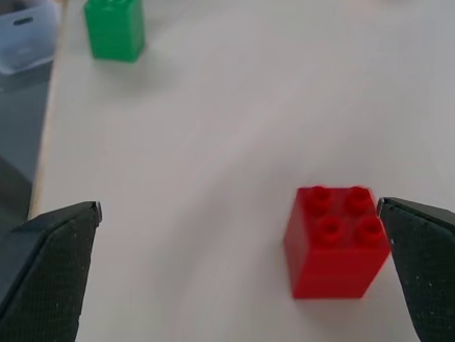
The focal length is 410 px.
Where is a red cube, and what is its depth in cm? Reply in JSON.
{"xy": [336, 245], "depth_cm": 15.2}
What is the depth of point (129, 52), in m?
0.285
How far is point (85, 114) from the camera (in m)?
0.252
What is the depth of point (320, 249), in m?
0.151
